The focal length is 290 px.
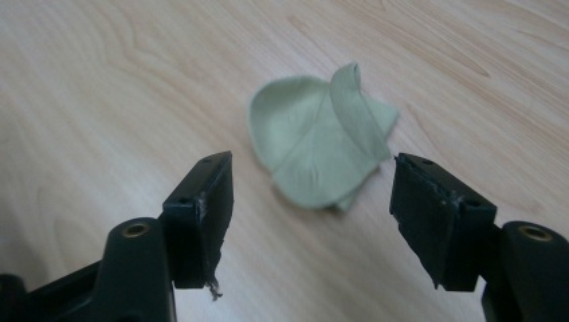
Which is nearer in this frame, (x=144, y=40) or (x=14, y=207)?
(x=14, y=207)

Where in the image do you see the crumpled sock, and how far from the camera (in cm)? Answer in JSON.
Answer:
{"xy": [318, 144], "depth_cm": 18.8}

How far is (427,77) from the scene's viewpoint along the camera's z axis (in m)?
0.208

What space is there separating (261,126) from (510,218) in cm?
16.4

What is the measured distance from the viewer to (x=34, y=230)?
19.2 centimetres

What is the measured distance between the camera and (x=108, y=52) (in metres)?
0.237

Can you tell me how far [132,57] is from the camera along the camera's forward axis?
234 millimetres

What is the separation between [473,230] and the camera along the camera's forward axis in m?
0.069

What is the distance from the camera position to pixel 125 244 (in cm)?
6.2

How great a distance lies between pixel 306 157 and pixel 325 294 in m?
0.082

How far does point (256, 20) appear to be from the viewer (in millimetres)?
237

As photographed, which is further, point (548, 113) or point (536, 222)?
point (548, 113)

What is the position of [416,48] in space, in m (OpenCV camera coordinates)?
(0.099, -0.083, 0.217)

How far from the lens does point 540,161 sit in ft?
0.601

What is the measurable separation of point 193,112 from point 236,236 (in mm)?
96

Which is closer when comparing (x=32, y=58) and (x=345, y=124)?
(x=345, y=124)

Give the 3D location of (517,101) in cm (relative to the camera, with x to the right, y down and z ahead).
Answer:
(15.9, -4.0, 19.7)

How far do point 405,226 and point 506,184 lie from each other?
13.2 cm
